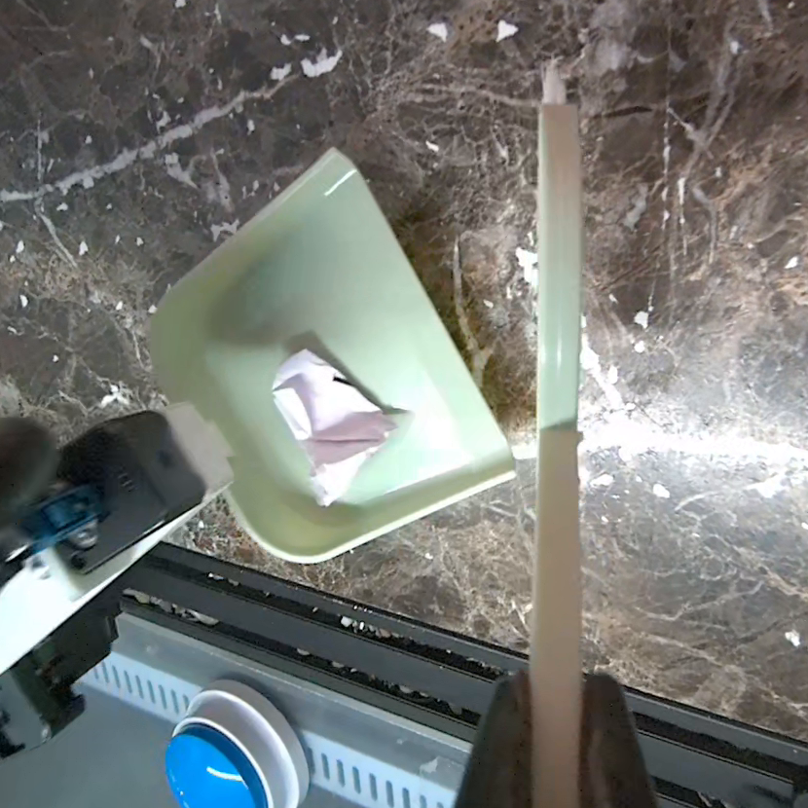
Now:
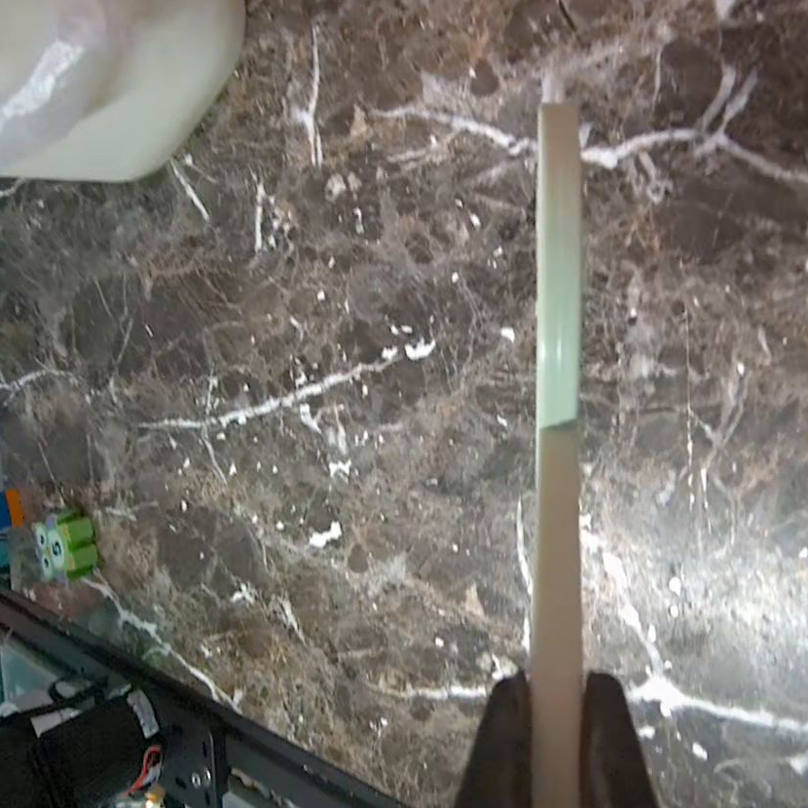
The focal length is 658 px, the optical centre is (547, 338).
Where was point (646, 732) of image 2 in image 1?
[604, 481]
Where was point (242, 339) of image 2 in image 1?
[76, 74]
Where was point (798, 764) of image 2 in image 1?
[767, 489]
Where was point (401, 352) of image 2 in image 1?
[296, 70]
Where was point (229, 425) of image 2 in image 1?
[71, 192]
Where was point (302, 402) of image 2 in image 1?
[167, 150]
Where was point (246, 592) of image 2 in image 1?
[118, 393]
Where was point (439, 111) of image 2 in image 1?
out of view
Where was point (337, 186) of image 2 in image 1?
out of view
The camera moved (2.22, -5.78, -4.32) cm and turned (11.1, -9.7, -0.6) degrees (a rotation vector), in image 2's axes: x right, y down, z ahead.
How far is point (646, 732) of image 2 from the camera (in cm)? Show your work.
In image 1: (604, 481)
Lens distortion: small, but non-square pixels can throw off triangulation
Depth by eye ~ 29.2 cm
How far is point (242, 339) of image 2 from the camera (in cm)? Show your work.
In image 1: (76, 74)
Lens distortion: small, but non-square pixels can throw off triangulation
Depth by eye ~ 42.3 cm
